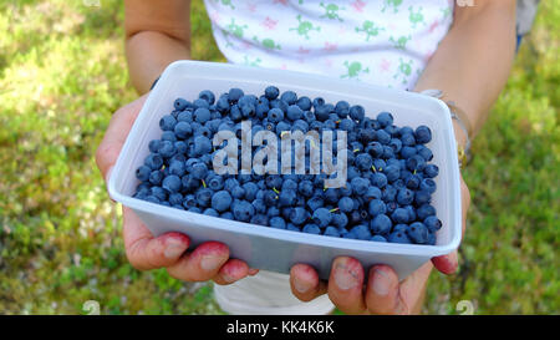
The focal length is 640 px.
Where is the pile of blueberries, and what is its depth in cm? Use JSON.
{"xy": [296, 198], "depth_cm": 32.8}
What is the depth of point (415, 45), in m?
0.444
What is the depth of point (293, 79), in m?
0.393
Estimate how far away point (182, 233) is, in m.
0.327
